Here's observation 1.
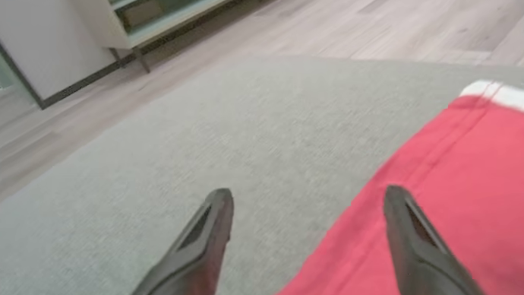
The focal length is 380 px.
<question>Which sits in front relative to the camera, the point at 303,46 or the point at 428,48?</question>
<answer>the point at 428,48</answer>
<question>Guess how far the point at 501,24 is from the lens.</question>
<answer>116.1 cm</answer>
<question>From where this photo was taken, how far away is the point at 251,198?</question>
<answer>26.1 cm</answer>
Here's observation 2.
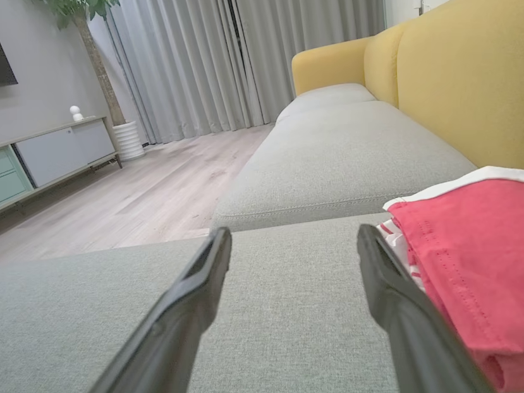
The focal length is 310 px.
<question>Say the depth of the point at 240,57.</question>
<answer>350.8 cm</answer>
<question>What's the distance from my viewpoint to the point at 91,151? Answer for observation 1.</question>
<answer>46.1 cm</answer>
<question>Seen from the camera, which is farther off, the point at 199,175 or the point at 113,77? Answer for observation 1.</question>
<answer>the point at 113,77</answer>
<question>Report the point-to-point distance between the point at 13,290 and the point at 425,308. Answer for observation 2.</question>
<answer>53.3 cm</answer>
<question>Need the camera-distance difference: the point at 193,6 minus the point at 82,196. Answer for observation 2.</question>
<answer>99.8 cm</answer>
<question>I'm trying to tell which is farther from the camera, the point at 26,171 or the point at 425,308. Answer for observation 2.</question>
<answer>the point at 26,171</answer>
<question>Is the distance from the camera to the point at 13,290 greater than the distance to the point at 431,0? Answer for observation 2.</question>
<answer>no</answer>
